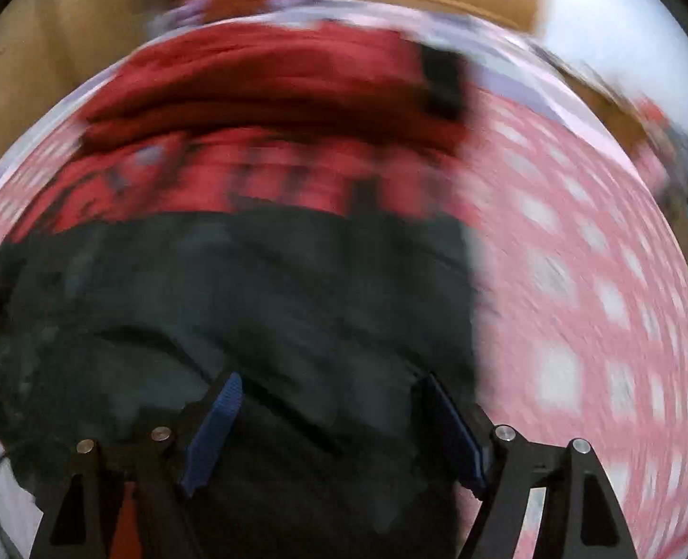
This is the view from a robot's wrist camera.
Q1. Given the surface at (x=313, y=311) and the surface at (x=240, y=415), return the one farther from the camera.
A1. The surface at (x=313, y=311)

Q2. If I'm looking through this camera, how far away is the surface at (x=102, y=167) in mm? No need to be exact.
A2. ~187 millimeters

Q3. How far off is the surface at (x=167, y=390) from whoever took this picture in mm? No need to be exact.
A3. ~99 millimeters

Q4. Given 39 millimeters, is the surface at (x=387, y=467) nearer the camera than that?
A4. Nope

